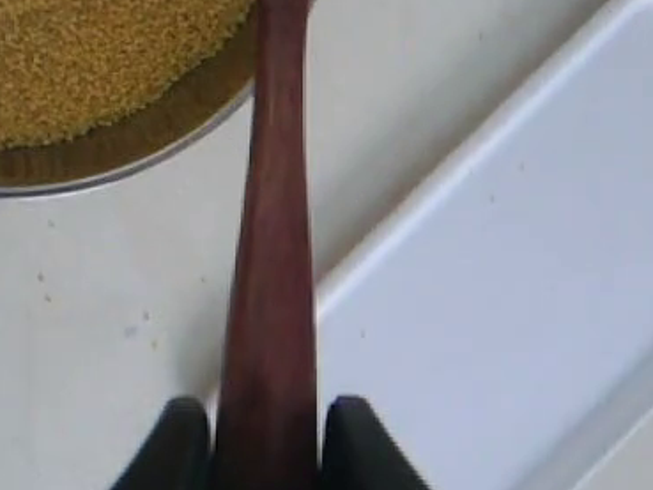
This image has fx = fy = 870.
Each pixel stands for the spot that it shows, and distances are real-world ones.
Between point <62, 437> and point <122, 305>, the distance is 5.1 cm.
Between point <413, 114> and point <498, 409>, the one more in the foreground is point <413, 114>.
Relative to the camera, point <298, 333> sits at a depth of 10.5 cm.
The camera is separated from point <122, 305> by 28.2 cm.
